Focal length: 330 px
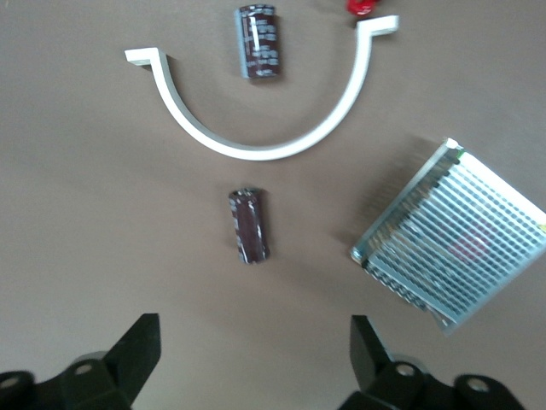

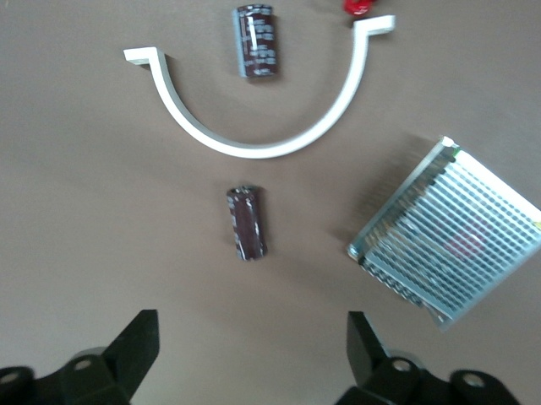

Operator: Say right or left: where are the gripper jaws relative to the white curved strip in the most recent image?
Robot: left
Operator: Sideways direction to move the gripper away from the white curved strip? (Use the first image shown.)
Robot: left
